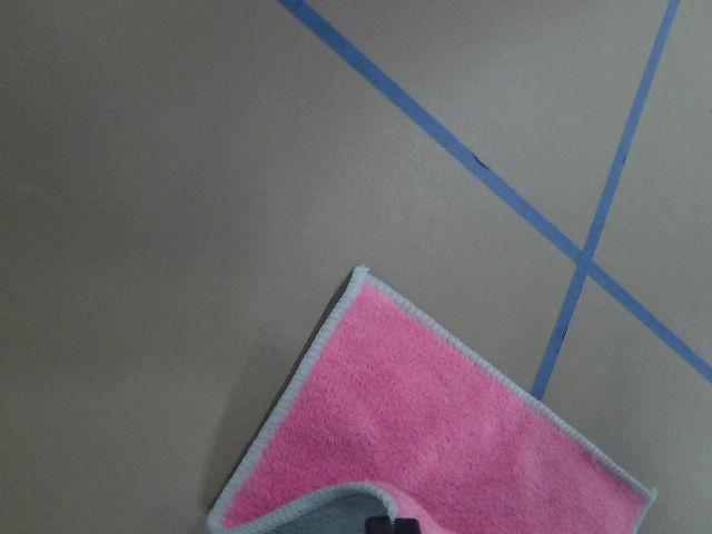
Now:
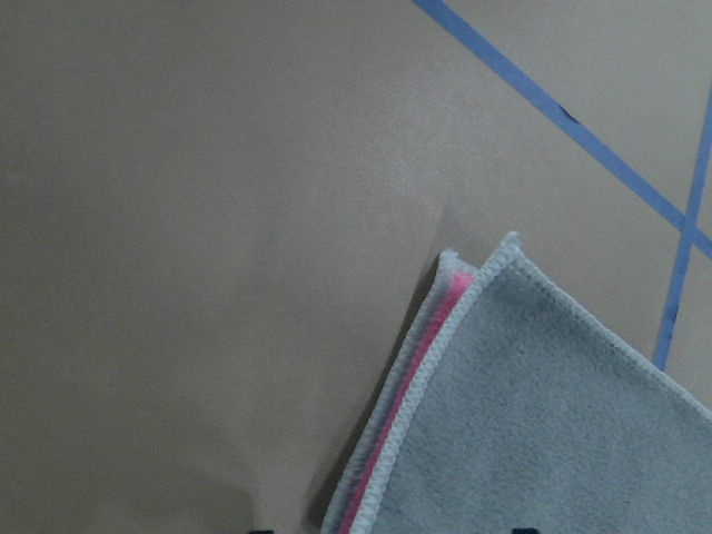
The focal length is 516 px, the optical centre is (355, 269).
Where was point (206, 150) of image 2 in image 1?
[170, 177]
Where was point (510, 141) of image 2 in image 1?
[424, 181]
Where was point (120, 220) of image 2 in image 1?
[100, 226]
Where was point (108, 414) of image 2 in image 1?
[78, 368]
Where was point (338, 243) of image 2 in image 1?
[270, 253]
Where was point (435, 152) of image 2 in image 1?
[358, 187]
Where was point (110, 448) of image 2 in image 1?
[78, 393]
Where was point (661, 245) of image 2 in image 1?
[556, 274]
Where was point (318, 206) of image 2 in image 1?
[256, 224]
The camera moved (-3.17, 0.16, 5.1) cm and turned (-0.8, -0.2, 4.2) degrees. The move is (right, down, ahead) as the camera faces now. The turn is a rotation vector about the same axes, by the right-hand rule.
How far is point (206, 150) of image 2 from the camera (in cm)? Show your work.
Match in image 1: (170, 177)
Lens distortion: small
Without the rotation = (170, 177) rotated by (0.8, 0.2, -4.2) degrees = (165, 183)
Parallax in x = 165 - 206 = -41 px
Pixels from centre = 165 - 355 = -190 px
Depth = (focal length · move right - pixels from centre · move ahead) / parallax = (516 · (-3.17) - (-190) · 5.1) / (-41) = (-1635.72 - (-969)) / (-41) = -666.72 / (-41) = 16.3 cm
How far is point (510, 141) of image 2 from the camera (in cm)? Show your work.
Match in image 1: (424, 181)
Lens distortion: small
Without the rotation = (424, 181) rotated by (0.8, 0.2, -4.2) degrees = (419, 169)
Parallax in x = 419 - 510 = -91 px
Pixels from centre = 419 - 355 = 64 px
Depth = (focal length · move right - pixels from centre · move ahead) / parallax = (516 · (-3.17) - 64 · 5.1) / (-91) = (-1635.72 - 326.4) / (-91) = -1962.12 / (-91) = 21.6 cm
